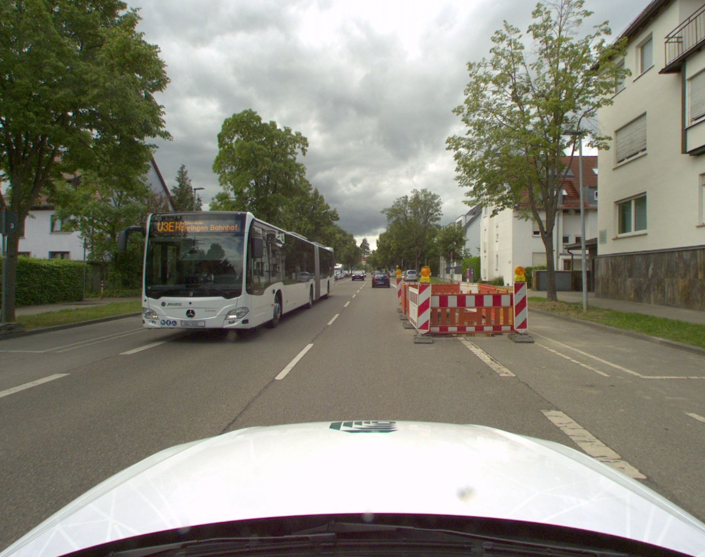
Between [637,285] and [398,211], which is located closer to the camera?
[637,285]

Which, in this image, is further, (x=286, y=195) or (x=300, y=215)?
(x=300, y=215)

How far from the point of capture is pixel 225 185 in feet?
104

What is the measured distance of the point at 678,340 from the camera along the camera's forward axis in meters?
8.16

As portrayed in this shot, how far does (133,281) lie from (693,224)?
2536cm

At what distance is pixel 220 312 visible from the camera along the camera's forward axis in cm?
949

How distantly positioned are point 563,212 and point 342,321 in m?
28.4

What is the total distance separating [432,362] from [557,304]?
10534 mm

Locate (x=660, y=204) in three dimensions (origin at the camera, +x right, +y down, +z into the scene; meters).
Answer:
(11.29, -2.70, 14.63)

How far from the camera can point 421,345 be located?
8580 mm

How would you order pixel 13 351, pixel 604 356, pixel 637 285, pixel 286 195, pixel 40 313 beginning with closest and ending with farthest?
pixel 604 356
pixel 13 351
pixel 40 313
pixel 637 285
pixel 286 195

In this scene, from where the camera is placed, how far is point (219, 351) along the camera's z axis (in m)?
8.23

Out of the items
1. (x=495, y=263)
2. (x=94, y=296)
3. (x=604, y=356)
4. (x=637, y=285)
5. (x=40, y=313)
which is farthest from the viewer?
(x=495, y=263)

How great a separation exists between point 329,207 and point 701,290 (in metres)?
39.9

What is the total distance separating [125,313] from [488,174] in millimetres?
15038

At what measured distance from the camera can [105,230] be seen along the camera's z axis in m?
23.5

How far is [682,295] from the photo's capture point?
13452 mm

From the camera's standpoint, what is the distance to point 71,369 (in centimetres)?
673

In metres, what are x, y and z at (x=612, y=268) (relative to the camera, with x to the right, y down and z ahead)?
(11.43, -0.42, 17.64)

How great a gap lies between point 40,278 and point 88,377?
13240 mm

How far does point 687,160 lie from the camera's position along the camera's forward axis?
43.6 feet

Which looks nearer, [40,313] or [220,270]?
[220,270]

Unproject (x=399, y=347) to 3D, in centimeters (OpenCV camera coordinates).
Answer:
(96, 139, 834)
